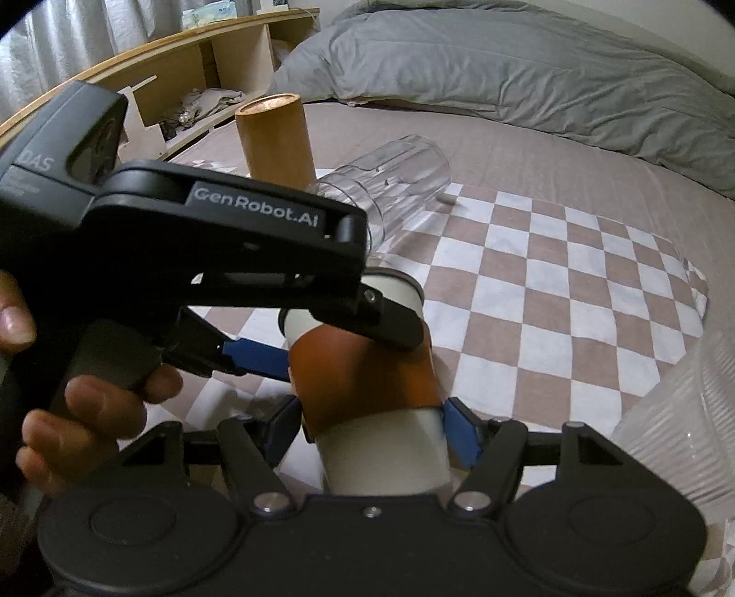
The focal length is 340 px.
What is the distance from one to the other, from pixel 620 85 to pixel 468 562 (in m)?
1.08

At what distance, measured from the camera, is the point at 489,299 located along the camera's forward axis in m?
0.25

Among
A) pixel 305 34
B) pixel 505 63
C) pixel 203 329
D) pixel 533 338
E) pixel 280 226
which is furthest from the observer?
pixel 305 34

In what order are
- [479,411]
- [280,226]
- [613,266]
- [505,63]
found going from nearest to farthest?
[280,226], [479,411], [613,266], [505,63]

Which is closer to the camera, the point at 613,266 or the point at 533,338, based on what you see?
the point at 533,338

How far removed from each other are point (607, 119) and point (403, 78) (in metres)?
0.55

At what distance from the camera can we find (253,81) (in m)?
0.91

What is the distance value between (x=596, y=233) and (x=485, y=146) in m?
0.42

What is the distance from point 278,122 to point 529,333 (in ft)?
0.93

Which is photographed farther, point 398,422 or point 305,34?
point 305,34

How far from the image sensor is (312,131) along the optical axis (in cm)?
69.2

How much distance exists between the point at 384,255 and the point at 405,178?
6.8 cm

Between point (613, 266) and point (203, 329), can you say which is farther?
point (613, 266)

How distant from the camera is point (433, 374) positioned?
138mm

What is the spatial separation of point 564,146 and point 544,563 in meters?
0.85

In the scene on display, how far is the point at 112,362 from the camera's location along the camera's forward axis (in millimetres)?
101

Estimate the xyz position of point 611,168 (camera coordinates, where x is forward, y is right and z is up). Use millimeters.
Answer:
(569, 523, 333)

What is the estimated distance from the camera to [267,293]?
0.345ft

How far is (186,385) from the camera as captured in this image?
0.717 feet

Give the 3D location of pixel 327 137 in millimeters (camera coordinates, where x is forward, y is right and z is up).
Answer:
(659, -104, 392)

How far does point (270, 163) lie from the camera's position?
0.991 ft

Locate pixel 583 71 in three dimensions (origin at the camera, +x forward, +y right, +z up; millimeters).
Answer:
(599, 551, 657)

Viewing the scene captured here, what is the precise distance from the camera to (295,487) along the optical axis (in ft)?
0.57
